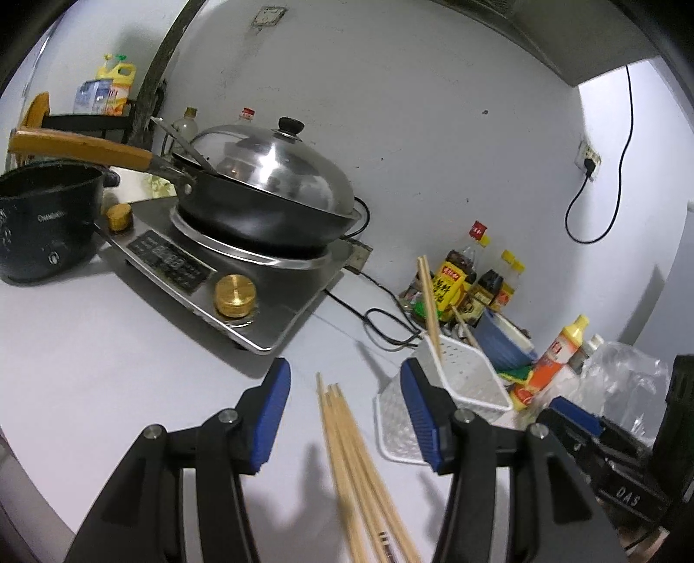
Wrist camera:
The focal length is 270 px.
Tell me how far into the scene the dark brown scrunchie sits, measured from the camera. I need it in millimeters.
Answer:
can't see any dark brown scrunchie
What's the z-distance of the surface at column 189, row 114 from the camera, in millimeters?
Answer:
521 mm
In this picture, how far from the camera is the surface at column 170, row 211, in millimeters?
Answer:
325 mm
